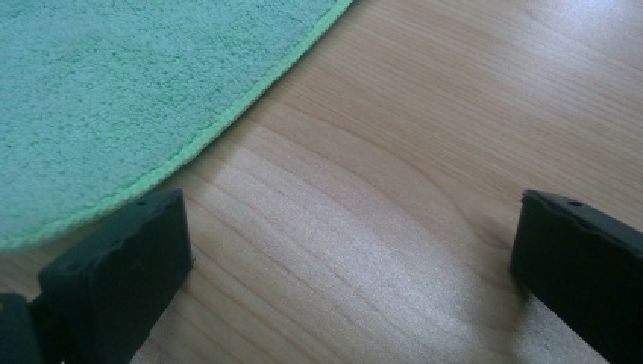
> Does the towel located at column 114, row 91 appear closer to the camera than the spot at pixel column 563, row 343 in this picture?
no
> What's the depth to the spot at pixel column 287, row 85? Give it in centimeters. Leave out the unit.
12.6
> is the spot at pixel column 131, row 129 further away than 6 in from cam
no
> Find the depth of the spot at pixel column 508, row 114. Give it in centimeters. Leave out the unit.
12.0
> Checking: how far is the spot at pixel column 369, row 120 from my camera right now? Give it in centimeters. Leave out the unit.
11.9
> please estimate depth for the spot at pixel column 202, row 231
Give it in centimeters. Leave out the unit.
10.2
